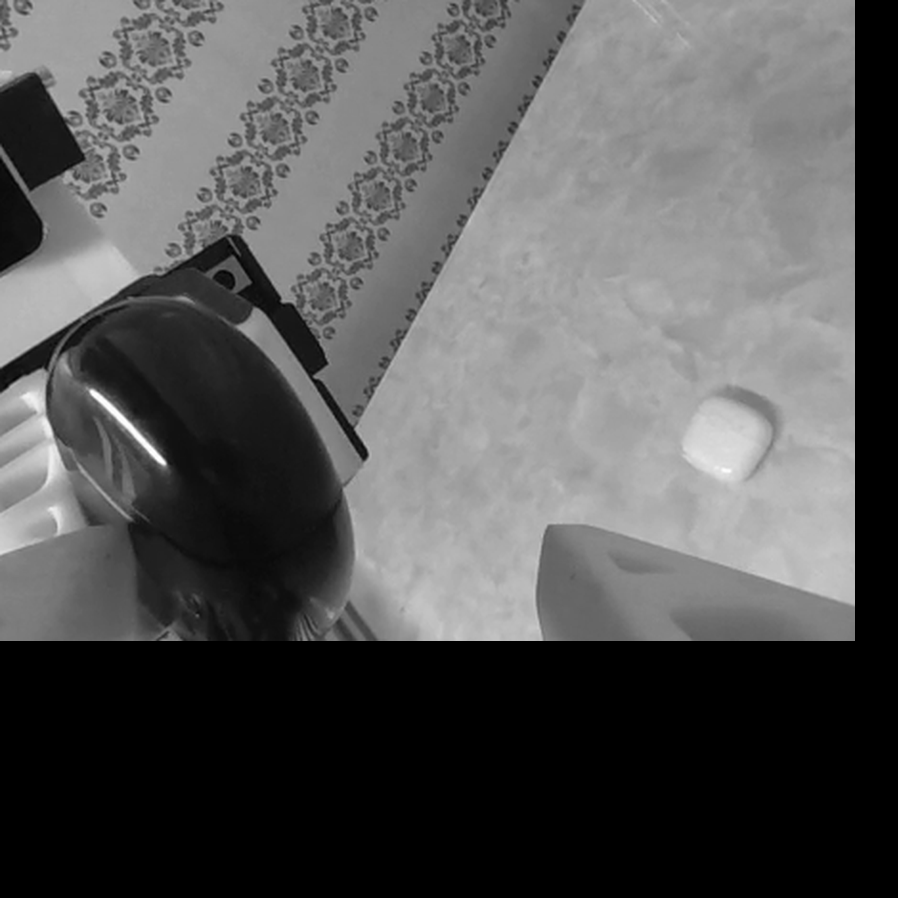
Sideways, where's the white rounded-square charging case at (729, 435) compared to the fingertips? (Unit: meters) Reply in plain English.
Approximately 0.223 m right.
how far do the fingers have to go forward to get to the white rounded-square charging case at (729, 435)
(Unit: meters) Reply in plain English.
Something like 0.270 m.
